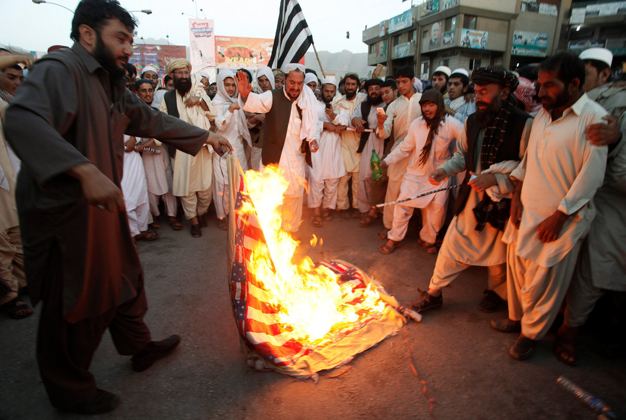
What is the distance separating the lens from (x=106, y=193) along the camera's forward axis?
62.3 inches

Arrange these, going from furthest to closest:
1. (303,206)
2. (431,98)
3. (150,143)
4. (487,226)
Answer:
(303,206) > (150,143) > (431,98) > (487,226)

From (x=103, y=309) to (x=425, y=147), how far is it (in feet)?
12.8

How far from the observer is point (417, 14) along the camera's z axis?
3200cm

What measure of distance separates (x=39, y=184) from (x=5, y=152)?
278 centimetres

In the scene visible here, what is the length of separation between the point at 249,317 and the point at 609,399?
8.24ft

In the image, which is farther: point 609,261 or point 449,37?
point 449,37

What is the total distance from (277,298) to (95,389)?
4.36 feet

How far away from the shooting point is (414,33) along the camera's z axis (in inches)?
1293

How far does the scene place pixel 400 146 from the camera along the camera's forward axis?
4.82m

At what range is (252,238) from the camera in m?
2.73

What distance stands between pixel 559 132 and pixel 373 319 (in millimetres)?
2050

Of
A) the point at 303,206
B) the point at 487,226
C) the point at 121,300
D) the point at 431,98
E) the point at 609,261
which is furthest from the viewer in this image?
the point at 303,206

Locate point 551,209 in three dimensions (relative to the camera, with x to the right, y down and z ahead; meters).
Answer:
(1.72, -0.01, 2.58)

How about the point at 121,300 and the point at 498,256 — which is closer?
the point at 121,300

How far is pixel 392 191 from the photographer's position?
543cm

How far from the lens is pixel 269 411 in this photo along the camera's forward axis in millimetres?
2299

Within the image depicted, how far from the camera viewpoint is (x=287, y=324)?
112 inches

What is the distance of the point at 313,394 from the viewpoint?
2.45 metres

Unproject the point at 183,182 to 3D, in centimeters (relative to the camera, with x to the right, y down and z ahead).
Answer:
(-197, -43, 544)

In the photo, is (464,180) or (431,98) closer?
(464,180)

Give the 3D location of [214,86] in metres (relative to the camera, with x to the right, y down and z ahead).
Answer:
(-2.34, -2.91, 8.44)

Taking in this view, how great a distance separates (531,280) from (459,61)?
101ft
